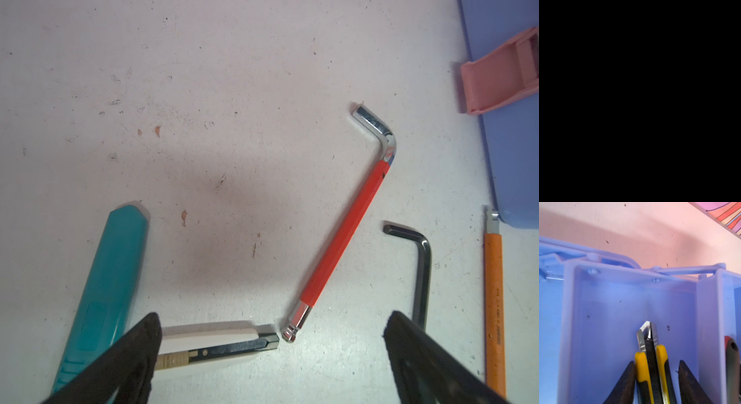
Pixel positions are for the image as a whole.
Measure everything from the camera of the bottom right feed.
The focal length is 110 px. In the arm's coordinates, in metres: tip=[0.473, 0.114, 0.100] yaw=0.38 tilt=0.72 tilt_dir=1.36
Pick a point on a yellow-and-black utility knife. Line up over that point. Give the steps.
Yellow-and-black utility knife: at (648, 335)
Spot straight below the gripper: (653, 367)
Gap right in the image ≈ -0.002 m
Gap up in the image ≈ 0.025 m
Image right, in the arm's axes = (cos(yaw), sin(yaw)) = (cos(0.38), sin(0.38)) = (0.929, 0.371)
Image up, in the arm's axes = (-sin(yaw), cos(yaw)) = (-0.371, 0.929)
Move = gap right × image right + gap up × image up = -0.002 × (0.929, 0.371) + 0.025 × (-0.371, 0.929) = (-0.011, 0.022) m
New position = tip + move = (0.473, 0.114) + (-0.011, 0.022) = (0.462, 0.136) m
Distance to move = √((-0.011)² + 0.022²) = 0.025 m
Lined up to begin with (within 0.02 m)? 0.025 ≥ 0.02, so no
